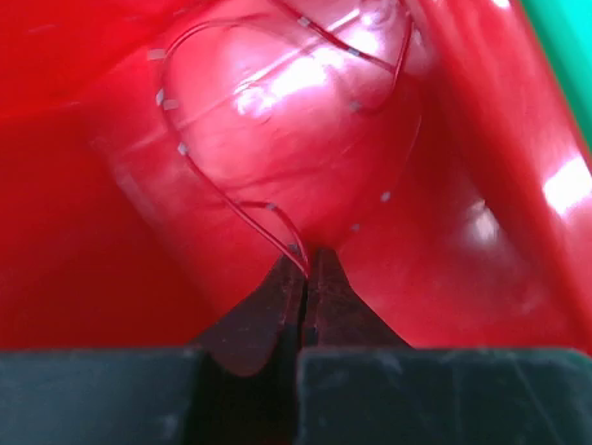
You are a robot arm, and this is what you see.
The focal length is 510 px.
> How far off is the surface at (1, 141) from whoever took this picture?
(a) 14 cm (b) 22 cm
a
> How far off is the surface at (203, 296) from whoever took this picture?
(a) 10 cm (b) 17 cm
b
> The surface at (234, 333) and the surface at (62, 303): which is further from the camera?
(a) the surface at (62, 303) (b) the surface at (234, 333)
a
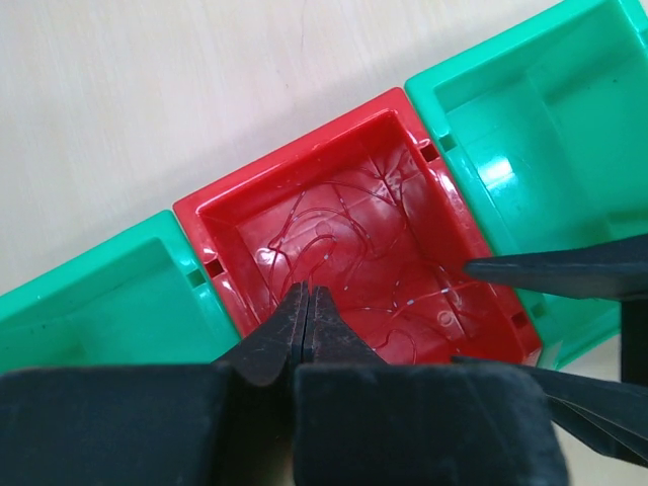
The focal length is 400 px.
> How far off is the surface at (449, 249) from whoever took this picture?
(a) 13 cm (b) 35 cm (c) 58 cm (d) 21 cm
d
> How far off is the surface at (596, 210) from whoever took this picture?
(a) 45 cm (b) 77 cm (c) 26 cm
c
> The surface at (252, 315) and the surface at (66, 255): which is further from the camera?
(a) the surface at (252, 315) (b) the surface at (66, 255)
b
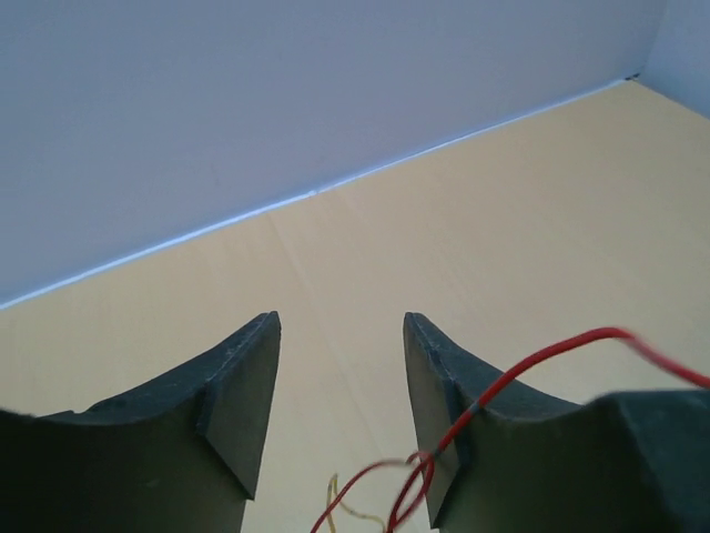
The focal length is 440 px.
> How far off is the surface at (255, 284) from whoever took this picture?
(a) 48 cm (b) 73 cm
a
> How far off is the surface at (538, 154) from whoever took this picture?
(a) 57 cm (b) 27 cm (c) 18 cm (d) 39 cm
a
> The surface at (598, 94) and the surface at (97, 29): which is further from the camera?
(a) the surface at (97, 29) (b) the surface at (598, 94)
b
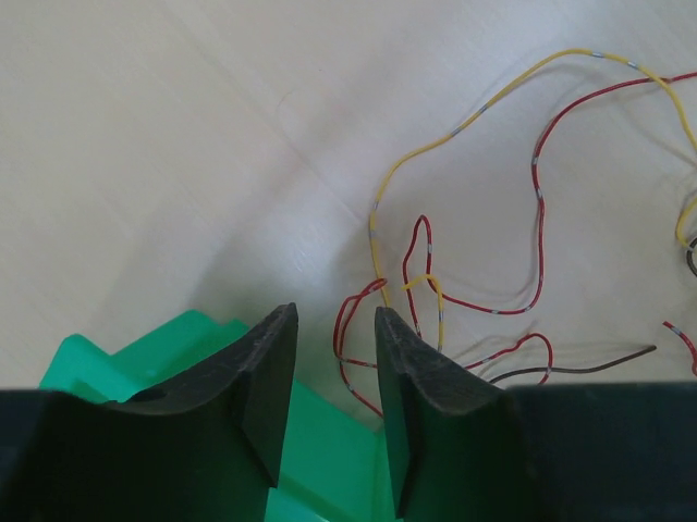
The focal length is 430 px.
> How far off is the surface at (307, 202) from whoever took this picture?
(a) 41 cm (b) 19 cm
b
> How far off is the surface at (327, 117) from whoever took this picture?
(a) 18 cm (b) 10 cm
a
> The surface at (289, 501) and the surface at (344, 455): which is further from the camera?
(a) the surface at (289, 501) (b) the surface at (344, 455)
b
